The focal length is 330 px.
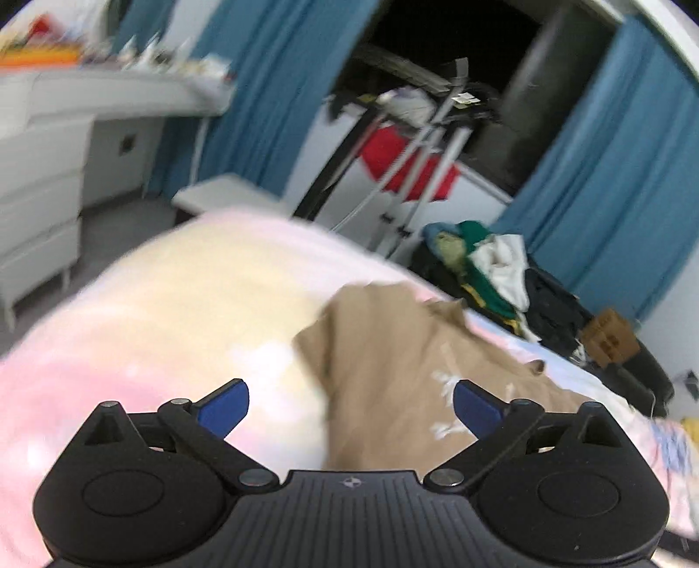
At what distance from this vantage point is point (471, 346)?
0.443 metres

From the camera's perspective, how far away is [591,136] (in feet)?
3.840

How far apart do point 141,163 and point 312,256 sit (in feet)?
5.546

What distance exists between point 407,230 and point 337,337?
84.7cm

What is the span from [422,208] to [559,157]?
2.994 feet

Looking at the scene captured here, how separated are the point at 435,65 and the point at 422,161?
0.965m

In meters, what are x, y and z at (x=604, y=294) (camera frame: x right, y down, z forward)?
(1.551, -0.077, 1.576)

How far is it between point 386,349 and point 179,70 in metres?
1.509

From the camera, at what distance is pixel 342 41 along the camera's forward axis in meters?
1.236

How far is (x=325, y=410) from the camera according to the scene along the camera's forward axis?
0.919 ft

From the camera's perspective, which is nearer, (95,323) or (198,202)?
(95,323)

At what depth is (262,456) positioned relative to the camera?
0.214 m

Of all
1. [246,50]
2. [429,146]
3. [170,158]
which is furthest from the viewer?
[170,158]

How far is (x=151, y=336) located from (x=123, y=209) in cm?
158.5

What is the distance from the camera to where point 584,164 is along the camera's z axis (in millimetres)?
1276

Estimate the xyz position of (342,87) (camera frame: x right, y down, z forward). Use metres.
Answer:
(-0.052, -1.248, 1.562)

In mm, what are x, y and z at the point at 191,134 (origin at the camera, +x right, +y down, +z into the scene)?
(-875, -942, 1460)

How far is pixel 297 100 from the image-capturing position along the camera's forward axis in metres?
1.397

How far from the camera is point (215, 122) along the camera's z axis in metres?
1.461

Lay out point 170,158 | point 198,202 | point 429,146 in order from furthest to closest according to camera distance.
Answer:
point 170,158 → point 429,146 → point 198,202

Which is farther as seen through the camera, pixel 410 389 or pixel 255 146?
pixel 255 146

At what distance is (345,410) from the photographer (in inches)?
10.56

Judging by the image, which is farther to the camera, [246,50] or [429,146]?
[246,50]
